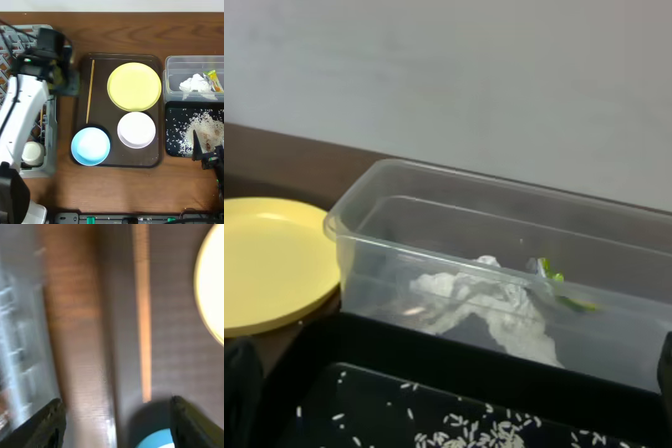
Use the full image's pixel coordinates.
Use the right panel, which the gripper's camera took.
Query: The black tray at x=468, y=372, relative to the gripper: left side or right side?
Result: Right
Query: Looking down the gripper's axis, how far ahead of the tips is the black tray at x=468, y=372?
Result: 130mm
